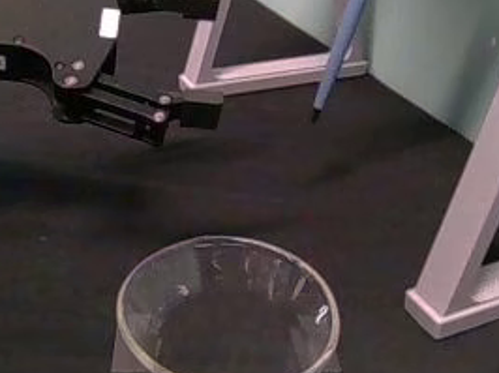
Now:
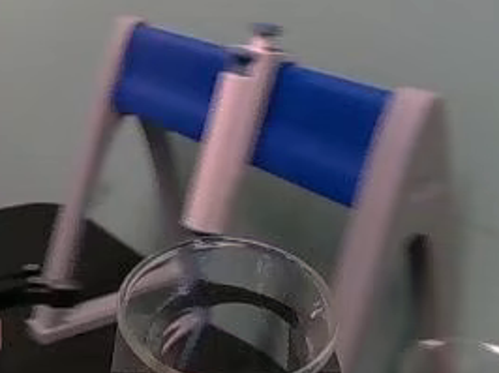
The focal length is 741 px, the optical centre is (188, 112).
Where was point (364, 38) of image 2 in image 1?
out of view
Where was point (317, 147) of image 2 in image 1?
out of view
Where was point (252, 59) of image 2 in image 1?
out of view
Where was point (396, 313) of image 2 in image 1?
out of view
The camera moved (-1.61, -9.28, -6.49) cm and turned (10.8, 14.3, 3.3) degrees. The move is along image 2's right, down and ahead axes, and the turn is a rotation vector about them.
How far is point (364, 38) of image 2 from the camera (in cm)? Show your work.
Match in image 1: out of view, so can't triangulate
Estimated depth ≈ 52.7 cm
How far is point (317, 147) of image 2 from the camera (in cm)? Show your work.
Match in image 1: out of view, so can't triangulate
Estimated depth ≈ 43.5 cm
